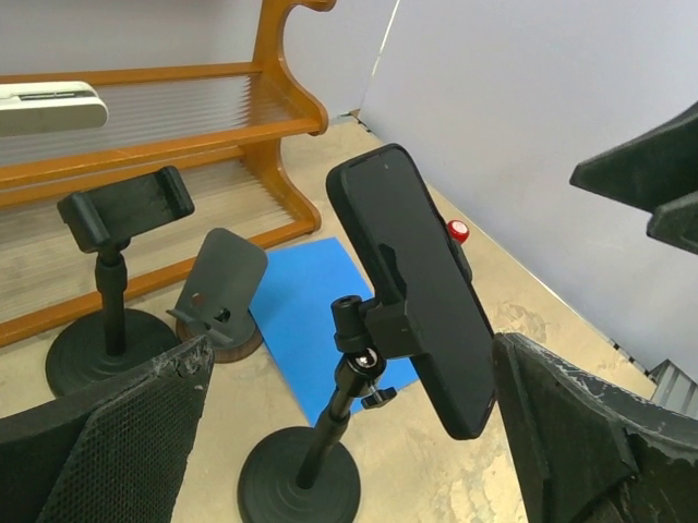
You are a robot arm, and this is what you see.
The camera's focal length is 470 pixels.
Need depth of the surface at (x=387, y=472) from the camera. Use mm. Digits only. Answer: 468
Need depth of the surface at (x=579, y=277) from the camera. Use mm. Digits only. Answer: 757
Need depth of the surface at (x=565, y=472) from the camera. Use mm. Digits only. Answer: 100
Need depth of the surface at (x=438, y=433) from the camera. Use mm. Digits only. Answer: 515
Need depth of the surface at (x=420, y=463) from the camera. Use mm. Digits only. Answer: 483
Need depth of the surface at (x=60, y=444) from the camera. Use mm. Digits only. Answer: 81
